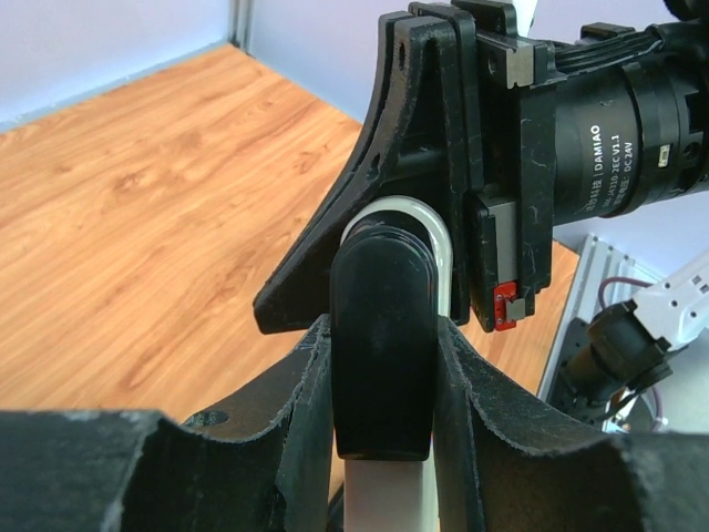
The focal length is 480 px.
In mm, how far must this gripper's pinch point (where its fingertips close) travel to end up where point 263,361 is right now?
372

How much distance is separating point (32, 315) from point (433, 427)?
1.559 feet

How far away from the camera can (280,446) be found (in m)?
0.063

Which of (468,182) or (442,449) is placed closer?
(442,449)

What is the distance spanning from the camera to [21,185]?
0.560 m

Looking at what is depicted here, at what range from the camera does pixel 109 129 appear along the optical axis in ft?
2.137

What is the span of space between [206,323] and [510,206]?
428mm

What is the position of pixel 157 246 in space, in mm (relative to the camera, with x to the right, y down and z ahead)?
(-220, -22, 554)

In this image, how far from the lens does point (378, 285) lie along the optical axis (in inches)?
4.61

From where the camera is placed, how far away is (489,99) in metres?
0.132

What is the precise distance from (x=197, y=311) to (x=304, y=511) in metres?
0.465

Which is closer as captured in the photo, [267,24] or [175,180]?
[175,180]

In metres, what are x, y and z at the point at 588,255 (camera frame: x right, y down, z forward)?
(0.381, -0.017, 0.750)

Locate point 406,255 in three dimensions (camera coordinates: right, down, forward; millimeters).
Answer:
(13, -3, 116)

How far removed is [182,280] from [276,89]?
424mm

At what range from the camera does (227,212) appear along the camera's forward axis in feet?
2.011

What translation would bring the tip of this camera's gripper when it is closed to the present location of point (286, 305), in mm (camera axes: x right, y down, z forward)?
(-35, -4, 30)

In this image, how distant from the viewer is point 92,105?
67.2 centimetres

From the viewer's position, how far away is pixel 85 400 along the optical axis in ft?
1.420

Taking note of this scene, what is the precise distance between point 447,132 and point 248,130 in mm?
643

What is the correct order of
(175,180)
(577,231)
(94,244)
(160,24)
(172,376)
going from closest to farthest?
(172,376)
(94,244)
(175,180)
(160,24)
(577,231)

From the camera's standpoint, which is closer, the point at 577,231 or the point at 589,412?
the point at 589,412

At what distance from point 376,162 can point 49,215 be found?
52.0 cm

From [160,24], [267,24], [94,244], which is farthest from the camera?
[267,24]

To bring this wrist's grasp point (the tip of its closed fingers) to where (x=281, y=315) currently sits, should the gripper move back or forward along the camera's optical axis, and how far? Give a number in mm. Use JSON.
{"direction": "forward", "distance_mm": 33}

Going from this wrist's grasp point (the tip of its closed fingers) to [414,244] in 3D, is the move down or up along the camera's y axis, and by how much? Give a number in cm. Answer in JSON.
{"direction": "up", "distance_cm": 2.4}

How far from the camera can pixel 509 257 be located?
14.7 cm
